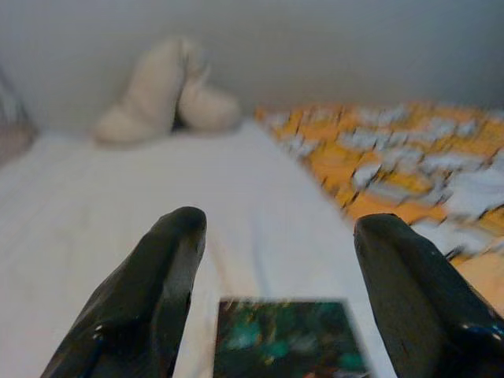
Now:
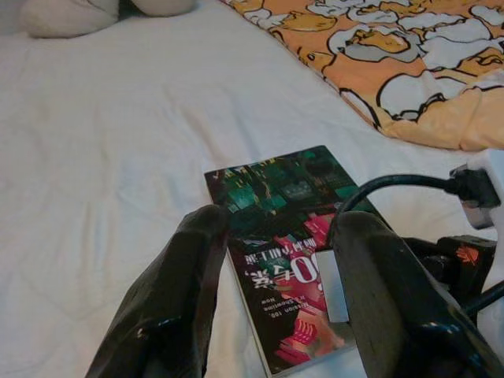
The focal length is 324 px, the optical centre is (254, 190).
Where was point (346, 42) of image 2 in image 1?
[370, 178]
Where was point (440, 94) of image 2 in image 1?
[463, 248]
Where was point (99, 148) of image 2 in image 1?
hidden
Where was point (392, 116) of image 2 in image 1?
hidden
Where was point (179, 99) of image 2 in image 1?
hidden
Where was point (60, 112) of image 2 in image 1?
[98, 221]
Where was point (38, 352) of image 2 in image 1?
out of view
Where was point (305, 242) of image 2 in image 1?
out of view
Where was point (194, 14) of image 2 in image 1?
[236, 134]
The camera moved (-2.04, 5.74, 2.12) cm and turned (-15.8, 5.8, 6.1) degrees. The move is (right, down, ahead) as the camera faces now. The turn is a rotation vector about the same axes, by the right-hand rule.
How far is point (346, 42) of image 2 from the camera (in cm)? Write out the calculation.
Same point in image 1: (370, 178)
Lens distortion: small
Without the rotation = (370, 178) rotated by (15.8, -5.8, -6.1) degrees = (332, 76)
Shift in y = 76 − 42 = 34 px
Pixels from centre = 76 − 190 = -114 px
Depth = (focal length × move down − pixels from centre × move ahead) / shift = (324 × 5.74 − (-114) × 2.12) / 34 = (1859.76 − (-241.68)) / 34 = 2101.44 / 34 = 61.8 cm
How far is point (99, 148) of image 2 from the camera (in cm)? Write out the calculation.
Same point in image 1: hidden, so can't triangulate
Estimated depth ≈ 42.2 cm
